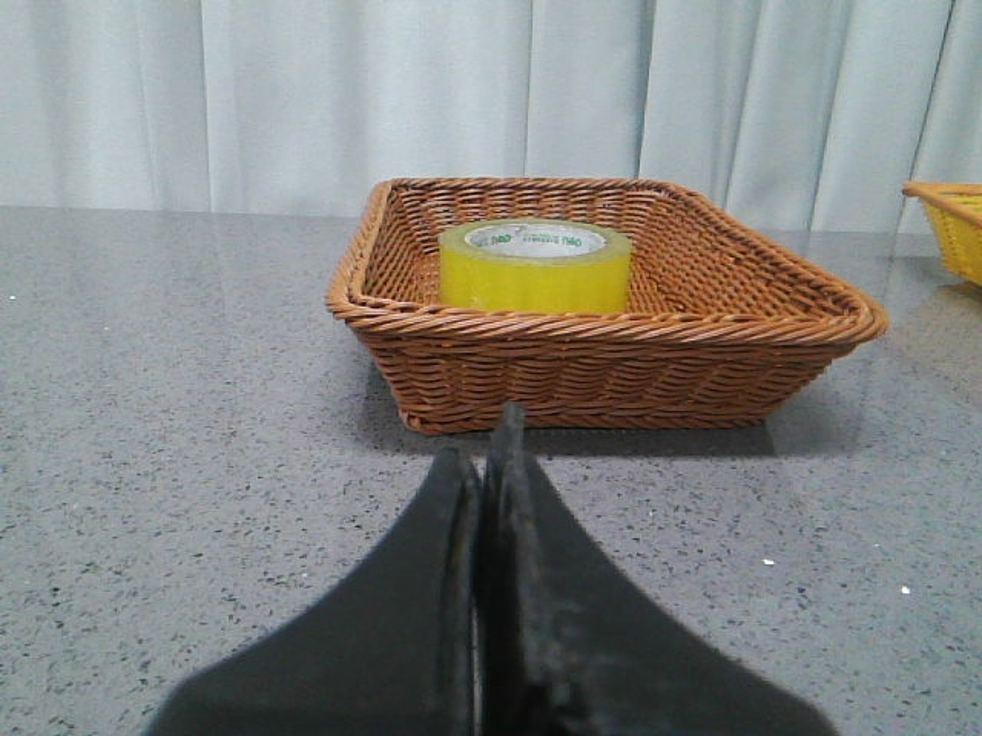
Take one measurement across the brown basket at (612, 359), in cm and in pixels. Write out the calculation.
Actual size ~ 23.7 cm
Edges: (329, 306), (881, 306)
Size in the image = 881 - 329 = 552 px
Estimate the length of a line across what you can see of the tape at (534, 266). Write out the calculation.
Actual size ~ 10.4 cm
Edges: (441, 266), (629, 266)
Size in the image = 629 - 441 = 188 px
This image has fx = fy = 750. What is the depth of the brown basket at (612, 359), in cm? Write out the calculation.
Depth = focal length * actual size / size in the image = 750 * 23.7 / 552 = 32.2 cm
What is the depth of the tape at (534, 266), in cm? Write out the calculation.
Depth = focal length * actual size / size in the image = 750 * 10.4 / 188 = 41.5 cm
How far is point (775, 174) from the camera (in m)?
0.785
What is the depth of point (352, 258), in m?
0.374
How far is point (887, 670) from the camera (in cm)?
22.1
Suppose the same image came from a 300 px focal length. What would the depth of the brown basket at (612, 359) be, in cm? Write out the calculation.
Depth = focal length * actual size / size in the image = 300 * 23.7 / 552 = 12.9 cm
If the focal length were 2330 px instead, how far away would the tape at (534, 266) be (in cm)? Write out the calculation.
Depth = focal length * actual size / size in the image = 2330 * 10.4 / 188 = 128.9 cm
